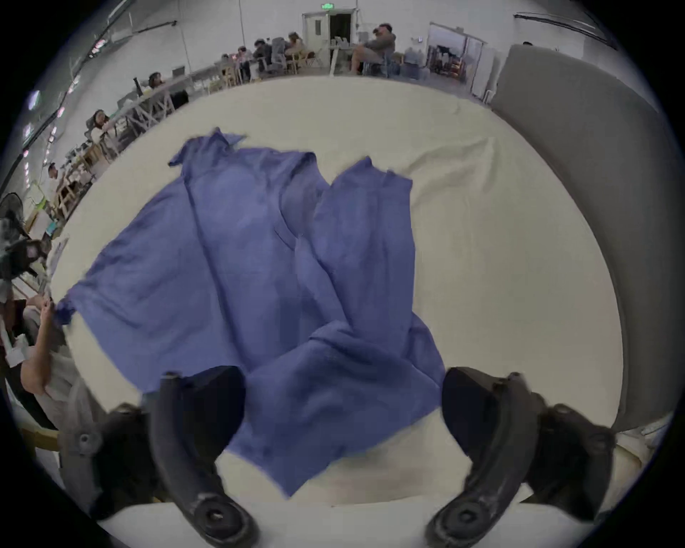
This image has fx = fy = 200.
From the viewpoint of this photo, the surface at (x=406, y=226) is 20.4 centimetres away.
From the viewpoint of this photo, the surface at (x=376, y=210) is 21.3 centimetres away.
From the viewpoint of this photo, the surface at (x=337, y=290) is 17.0 centimetres away.
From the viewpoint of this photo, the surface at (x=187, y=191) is 24.0 centimetres away.
